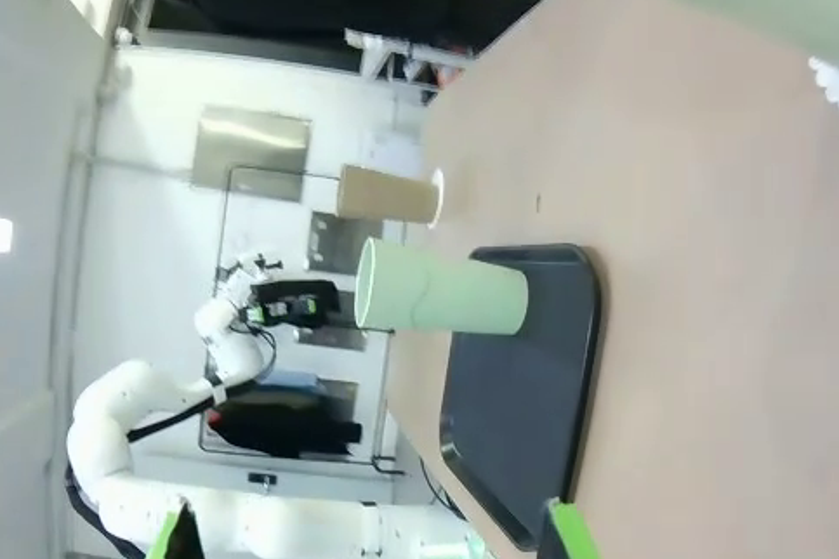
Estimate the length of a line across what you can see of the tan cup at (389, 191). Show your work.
Actual span ≈ 6.8 cm
Edges: (386, 218), (391, 175)
Span in the image = √((391 − 386)² + (218 − 175)²) = 43 px
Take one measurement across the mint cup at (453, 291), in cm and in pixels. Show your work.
Actual span ≈ 17.2 cm
Edges: (356, 281), (527, 300)
Span in the image = √((527 − 356)² + (300 − 281)²) = 172 px
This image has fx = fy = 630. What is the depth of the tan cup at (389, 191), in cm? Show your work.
Distance from the camera = focal length × actual span / span in the image = 630 × 6.8 / 43 = 99.6 cm
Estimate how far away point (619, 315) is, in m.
0.432
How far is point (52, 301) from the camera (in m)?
3.868
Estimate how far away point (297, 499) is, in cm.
101.8
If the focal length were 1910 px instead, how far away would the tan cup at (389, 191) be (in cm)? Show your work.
Distance from the camera = focal length × actual span / span in the image = 1910 × 6.8 / 43 = 302.0 cm
